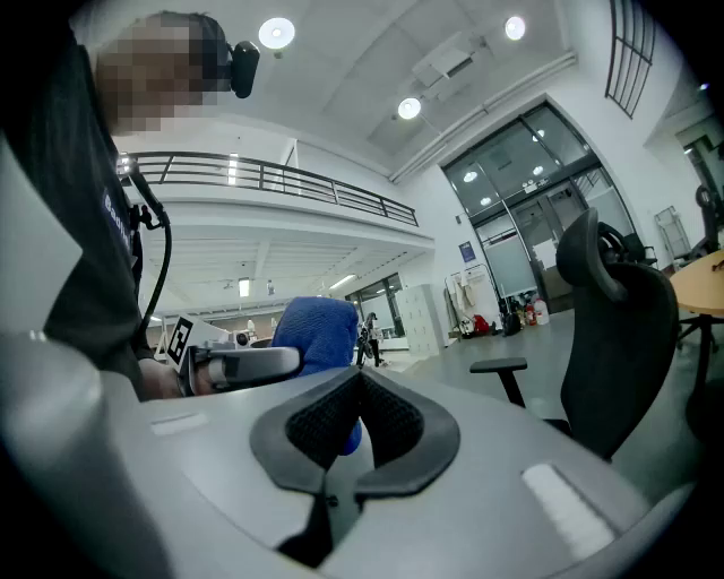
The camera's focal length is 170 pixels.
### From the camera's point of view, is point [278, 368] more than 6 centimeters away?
Yes

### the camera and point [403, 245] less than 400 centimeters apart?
Yes

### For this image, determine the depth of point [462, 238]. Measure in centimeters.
Roughly 351.4 centimeters

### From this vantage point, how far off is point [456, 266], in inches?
Roughly 143.5 inches

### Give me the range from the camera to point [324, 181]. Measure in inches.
Roughly 108.9 inches

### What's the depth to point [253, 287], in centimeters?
Roughly 348.0 centimeters

